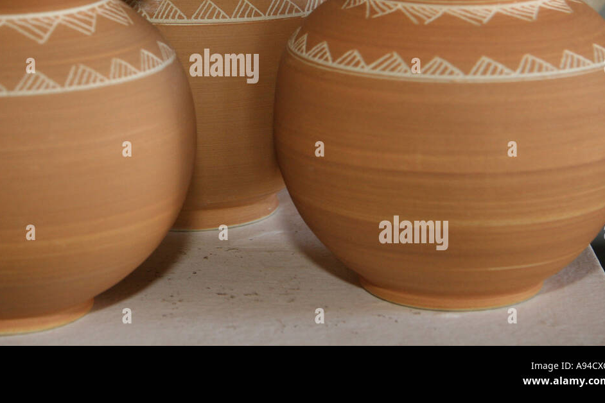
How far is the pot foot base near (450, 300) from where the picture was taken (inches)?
37 inches
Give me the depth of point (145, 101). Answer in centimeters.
89 centimeters
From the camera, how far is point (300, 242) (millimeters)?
1063 millimeters
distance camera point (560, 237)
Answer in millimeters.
914 millimeters
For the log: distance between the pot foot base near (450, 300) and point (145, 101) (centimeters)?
21 centimeters
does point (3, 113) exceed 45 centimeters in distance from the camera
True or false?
True
